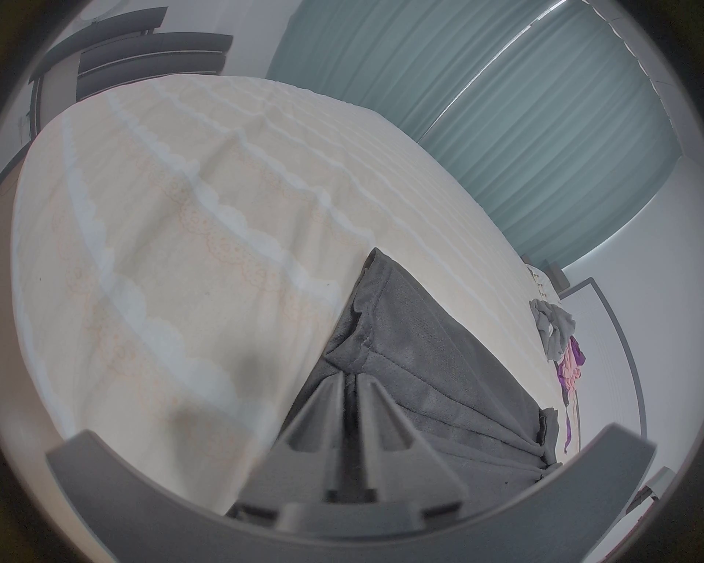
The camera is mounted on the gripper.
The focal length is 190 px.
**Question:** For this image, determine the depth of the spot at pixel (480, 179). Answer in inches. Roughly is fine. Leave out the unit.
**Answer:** 47

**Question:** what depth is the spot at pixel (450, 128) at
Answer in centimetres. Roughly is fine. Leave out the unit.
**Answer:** 107

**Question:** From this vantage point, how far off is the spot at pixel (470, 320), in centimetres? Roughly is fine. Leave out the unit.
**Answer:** 21

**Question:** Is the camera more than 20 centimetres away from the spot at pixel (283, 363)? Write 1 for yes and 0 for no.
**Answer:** 0

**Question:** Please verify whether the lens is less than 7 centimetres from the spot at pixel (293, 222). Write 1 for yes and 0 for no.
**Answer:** 0

